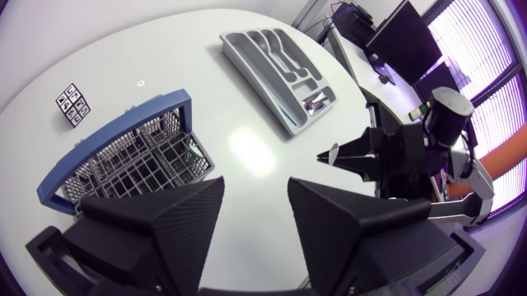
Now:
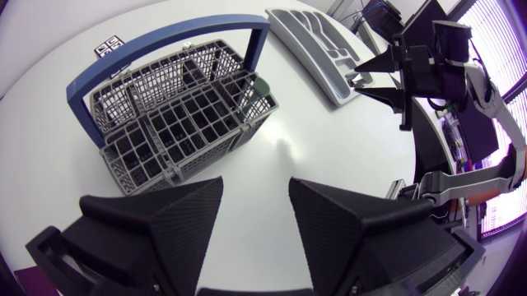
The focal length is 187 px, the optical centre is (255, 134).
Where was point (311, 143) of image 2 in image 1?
[263, 178]
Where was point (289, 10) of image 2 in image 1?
[246, 31]
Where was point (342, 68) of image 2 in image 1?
[301, 91]
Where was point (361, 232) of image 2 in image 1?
on the gripper
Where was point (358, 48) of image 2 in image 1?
[323, 63]
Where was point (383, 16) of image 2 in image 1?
[353, 21]
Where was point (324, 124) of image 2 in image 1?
[277, 156]
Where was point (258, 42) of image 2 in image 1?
[185, 114]
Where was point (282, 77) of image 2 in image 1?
[234, 111]
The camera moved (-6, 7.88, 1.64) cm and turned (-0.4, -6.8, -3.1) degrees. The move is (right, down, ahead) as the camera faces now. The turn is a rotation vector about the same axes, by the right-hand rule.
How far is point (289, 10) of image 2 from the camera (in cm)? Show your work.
Match in image 1: (246, 31)
Lens distortion: too large to triangulate
Estimated depth ≈ 51.0 cm
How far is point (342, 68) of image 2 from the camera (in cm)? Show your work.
Match in image 1: (301, 91)
Lens distortion: too large to triangulate
Estimated depth ≈ 53.3 cm
